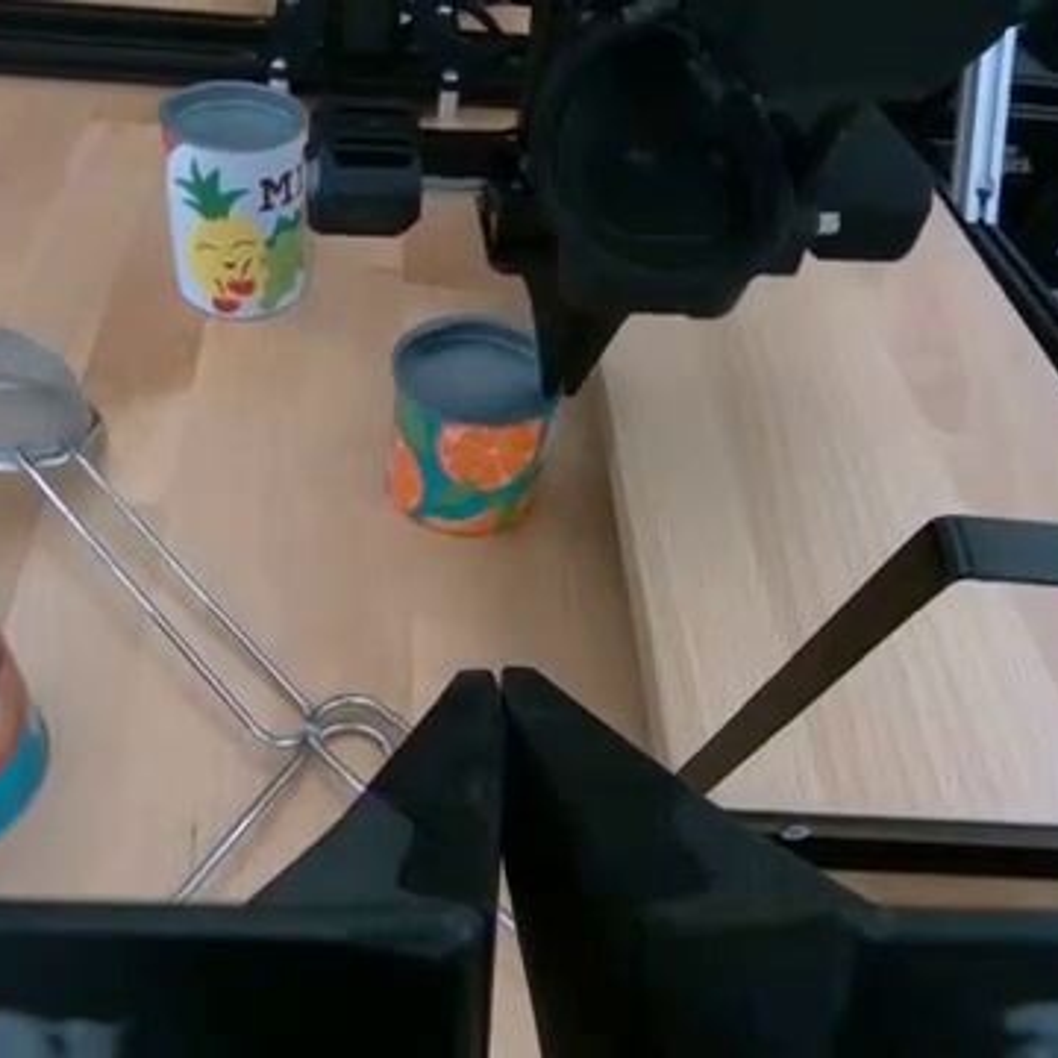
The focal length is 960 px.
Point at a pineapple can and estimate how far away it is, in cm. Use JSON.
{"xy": [236, 192], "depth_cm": 40.4}
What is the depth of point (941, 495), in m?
0.342
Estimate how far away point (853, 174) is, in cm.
27.2
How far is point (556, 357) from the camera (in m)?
0.331
